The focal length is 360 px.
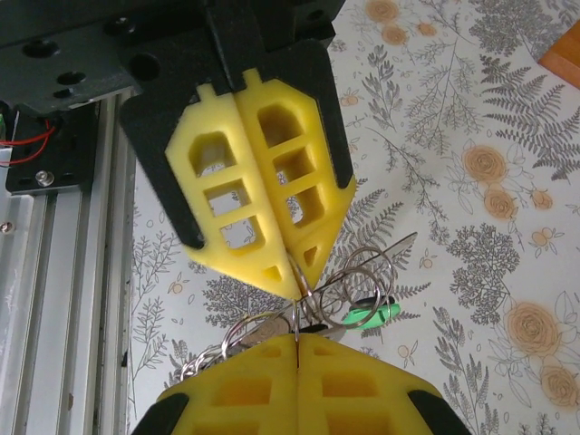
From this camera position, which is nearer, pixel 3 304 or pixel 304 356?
pixel 304 356

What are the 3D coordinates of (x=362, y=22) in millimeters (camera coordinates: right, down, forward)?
(79, -220, 395)

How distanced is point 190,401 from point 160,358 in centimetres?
22.6

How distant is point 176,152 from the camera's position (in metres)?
0.081

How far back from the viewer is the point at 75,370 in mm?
260

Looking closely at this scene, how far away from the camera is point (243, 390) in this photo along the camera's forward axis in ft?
0.238

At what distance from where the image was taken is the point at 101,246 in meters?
0.295

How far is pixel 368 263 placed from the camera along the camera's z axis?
0.287m

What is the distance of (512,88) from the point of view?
14.27 inches

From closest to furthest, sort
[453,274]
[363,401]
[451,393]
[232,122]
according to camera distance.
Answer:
[363,401], [232,122], [451,393], [453,274]

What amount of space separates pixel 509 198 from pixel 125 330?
34.5 centimetres

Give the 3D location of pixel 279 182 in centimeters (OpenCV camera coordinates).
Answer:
(-0.4, -0.9, 9.6)

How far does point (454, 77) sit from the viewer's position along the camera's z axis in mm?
367

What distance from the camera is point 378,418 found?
0.194 ft

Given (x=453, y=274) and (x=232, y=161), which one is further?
(x=453, y=274)

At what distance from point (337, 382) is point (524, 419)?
0.259m

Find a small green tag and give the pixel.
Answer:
[372, 314]

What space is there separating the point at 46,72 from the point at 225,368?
0.077 meters

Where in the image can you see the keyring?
(355, 276)
